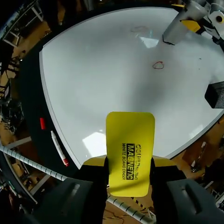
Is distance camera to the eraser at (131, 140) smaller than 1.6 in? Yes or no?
No
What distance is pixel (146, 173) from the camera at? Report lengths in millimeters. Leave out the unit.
80
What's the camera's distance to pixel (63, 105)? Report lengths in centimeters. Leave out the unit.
26.6
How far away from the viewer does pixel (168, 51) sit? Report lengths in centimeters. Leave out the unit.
23.3
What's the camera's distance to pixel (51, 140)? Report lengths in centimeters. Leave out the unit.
28.0
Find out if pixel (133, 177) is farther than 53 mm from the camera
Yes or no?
Yes
